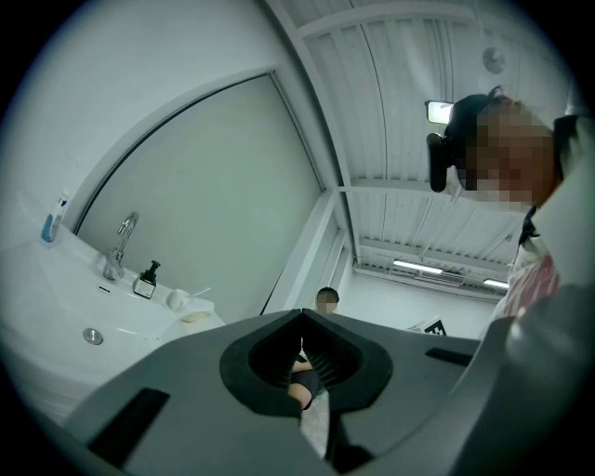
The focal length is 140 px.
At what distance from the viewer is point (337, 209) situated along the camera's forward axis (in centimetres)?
229.1

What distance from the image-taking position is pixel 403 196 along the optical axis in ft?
5.776

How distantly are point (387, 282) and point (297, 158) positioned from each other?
4.077 meters

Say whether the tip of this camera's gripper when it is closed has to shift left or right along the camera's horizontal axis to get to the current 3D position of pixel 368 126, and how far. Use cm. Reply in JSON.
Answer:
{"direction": "right", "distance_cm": 76.7}

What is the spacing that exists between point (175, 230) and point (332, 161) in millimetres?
1781

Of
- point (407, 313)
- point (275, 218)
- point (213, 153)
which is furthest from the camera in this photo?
point (407, 313)

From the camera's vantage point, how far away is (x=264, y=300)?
1.312 meters

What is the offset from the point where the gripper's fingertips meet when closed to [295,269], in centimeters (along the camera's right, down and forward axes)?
(-4.3, 27.2, 135.5)

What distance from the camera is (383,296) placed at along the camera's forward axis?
3.493 meters

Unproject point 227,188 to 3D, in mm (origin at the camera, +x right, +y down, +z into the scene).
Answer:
(-465, -329, 834)

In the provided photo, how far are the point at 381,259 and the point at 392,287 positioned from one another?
92.2cm

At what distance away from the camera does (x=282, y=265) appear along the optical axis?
4.801ft

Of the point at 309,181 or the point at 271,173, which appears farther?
the point at 309,181

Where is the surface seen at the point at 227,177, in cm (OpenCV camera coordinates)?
(-46.1, -39.9, 81.4)

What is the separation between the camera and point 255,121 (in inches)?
34.14

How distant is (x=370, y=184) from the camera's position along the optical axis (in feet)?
5.722

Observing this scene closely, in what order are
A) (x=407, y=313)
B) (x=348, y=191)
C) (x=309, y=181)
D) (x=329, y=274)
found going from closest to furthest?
(x=309, y=181) → (x=348, y=191) → (x=329, y=274) → (x=407, y=313)

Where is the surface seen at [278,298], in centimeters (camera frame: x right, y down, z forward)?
(-20.2, 61.3, 135.1)

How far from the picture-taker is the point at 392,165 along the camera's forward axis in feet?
4.820

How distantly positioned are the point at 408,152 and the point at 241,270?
6.990 feet

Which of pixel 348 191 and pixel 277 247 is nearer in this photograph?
pixel 277 247

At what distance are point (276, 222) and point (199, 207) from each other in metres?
0.685

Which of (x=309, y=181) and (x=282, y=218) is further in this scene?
(x=309, y=181)

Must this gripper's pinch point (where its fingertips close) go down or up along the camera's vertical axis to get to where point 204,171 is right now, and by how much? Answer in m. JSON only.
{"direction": "up", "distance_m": 0.446}

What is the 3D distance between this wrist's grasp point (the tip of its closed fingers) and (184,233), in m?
0.851

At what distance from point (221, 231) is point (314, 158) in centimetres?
137.7

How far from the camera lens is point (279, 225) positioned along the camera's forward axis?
1322mm
